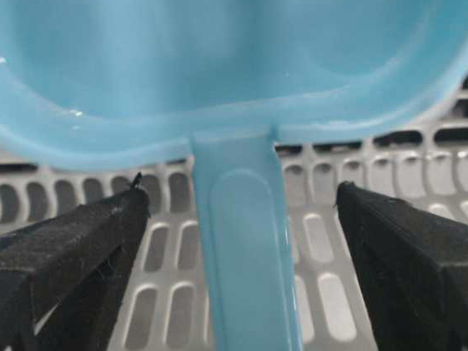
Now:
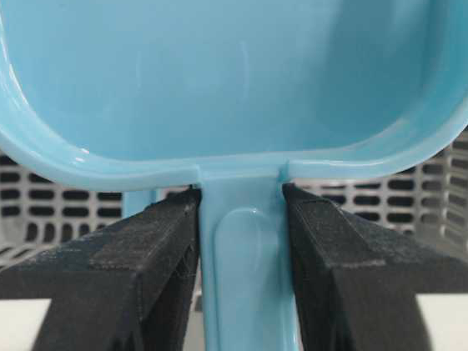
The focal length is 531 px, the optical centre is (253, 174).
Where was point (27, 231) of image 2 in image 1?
out of view
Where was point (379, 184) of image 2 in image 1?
hidden
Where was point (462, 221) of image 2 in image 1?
out of view
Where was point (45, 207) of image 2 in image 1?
out of view
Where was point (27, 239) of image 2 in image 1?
out of view
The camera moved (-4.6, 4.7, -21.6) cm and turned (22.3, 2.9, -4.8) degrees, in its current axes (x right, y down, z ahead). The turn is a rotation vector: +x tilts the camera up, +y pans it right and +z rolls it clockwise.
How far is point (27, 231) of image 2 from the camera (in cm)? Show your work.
Same point in image 1: out of view, so can't triangulate
Depth by eye ≈ 43.3 cm
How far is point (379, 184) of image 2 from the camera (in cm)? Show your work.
Same point in image 1: hidden, so can't triangulate
Depth by eye ≈ 44.9 cm
